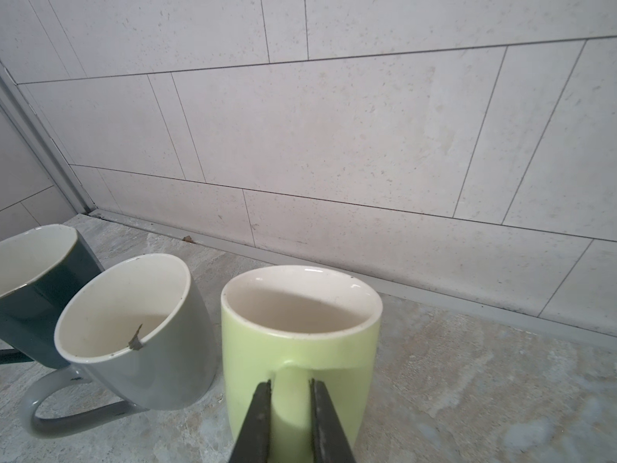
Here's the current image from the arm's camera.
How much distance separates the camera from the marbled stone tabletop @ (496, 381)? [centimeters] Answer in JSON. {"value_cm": 20.6}
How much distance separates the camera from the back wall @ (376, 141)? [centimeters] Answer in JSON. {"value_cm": 24.1}
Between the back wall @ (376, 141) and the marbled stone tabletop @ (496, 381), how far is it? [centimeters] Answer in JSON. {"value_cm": 20.7}
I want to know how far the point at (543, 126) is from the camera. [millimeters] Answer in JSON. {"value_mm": 196}
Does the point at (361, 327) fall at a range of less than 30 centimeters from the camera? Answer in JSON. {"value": true}
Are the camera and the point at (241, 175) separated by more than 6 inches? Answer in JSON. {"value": true}
